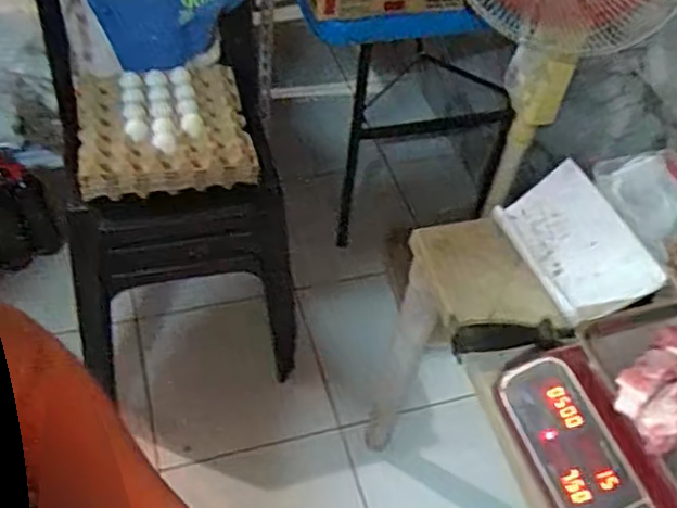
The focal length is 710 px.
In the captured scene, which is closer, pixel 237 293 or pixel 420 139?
pixel 237 293

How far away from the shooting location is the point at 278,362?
1.61 meters

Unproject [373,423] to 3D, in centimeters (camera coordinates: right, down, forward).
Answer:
(7.6, 36.6, 152.7)

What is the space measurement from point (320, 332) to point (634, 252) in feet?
2.79

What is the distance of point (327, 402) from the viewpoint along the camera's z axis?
1.55 m

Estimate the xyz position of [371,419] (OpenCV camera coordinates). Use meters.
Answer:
(0.072, 0.358, 1.532)

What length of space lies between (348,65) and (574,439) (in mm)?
1512

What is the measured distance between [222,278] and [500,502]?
2.593ft

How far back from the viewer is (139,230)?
4.022 ft

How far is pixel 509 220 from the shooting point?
1003 mm

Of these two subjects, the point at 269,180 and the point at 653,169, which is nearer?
the point at 653,169

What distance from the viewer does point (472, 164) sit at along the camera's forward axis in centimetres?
199.6

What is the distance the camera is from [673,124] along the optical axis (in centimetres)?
135.1

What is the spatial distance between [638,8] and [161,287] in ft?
3.68

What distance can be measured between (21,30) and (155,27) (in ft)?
1.64

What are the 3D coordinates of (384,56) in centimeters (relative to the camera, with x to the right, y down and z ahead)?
(11.5, -49.0, 176.5)

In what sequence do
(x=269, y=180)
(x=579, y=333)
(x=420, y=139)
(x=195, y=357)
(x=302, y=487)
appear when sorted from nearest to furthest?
(x=579, y=333)
(x=269, y=180)
(x=302, y=487)
(x=195, y=357)
(x=420, y=139)

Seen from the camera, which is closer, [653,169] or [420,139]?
[653,169]

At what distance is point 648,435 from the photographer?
0.70m

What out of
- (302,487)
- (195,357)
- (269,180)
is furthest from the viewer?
(195,357)

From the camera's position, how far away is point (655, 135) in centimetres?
138.3

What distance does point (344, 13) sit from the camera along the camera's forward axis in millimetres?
1272

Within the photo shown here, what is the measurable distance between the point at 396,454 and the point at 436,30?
0.86m
